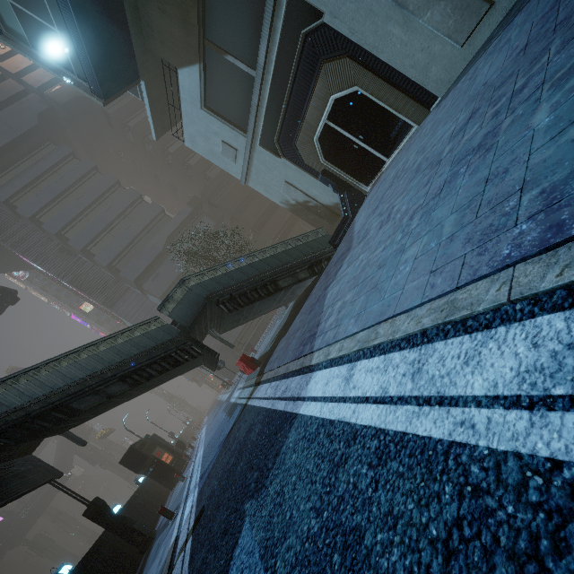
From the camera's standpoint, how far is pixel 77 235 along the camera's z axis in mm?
29281

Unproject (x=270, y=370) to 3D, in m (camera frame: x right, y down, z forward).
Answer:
(-0.52, 2.62, 8.96)

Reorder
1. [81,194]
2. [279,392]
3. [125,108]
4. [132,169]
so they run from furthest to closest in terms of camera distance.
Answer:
[132,169]
[125,108]
[81,194]
[279,392]

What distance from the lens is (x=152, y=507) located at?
1659cm

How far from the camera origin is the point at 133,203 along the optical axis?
32250 millimetres

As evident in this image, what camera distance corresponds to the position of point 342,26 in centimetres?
876

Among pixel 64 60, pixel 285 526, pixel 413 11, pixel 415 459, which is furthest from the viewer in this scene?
pixel 64 60

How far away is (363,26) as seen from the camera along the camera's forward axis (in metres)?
8.51

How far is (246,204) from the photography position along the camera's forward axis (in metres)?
36.6

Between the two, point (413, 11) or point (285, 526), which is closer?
point (285, 526)

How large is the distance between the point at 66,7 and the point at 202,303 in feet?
36.2

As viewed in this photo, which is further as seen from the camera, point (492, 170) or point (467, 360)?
point (492, 170)

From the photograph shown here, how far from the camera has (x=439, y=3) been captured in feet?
24.1

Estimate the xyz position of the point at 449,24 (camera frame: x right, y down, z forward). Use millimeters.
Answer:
(4300, -6930, 7582)

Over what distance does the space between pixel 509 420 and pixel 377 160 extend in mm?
12273

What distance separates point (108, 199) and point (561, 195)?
38.0 m

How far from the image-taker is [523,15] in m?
5.27

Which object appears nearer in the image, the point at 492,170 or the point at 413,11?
the point at 492,170

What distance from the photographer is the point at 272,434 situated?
4727 millimetres

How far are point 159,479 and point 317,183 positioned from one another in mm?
20523

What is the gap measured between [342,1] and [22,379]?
13.9m

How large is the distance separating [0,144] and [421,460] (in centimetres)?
4409

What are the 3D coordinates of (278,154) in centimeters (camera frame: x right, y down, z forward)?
(-42, -646, 1402)
